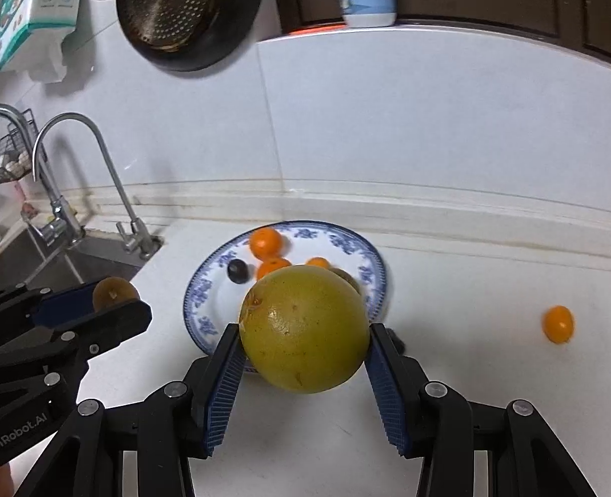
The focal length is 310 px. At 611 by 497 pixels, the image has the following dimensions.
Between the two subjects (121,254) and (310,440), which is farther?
(121,254)

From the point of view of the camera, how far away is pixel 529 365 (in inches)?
8.21

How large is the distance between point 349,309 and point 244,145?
344 mm

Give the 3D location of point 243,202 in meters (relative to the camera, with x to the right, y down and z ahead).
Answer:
(-0.089, -0.067, 0.439)

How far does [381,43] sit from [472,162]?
0.548ft

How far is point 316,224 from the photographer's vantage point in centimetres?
39.9

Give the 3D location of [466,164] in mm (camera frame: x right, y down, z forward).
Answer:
(186, -97, 312)

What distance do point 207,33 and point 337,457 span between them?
420mm

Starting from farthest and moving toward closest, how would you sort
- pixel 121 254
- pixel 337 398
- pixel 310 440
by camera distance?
pixel 121 254 > pixel 337 398 > pixel 310 440

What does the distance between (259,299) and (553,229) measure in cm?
38.4

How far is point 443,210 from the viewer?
13.56 inches

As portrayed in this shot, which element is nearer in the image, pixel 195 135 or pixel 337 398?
pixel 337 398

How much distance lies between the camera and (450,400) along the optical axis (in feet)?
0.226

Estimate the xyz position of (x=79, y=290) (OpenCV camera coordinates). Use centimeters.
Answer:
(-12.7, 2.4, 13.8)

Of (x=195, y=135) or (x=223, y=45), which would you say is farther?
(x=195, y=135)

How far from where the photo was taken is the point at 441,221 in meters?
0.353

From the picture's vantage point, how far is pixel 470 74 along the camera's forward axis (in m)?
0.248

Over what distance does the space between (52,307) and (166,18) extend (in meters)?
0.328

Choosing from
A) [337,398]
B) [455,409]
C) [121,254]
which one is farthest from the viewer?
[121,254]

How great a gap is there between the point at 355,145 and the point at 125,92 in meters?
0.374

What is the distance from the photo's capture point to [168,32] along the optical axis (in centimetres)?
27.1

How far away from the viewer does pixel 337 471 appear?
178 mm

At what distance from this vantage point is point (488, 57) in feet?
0.747
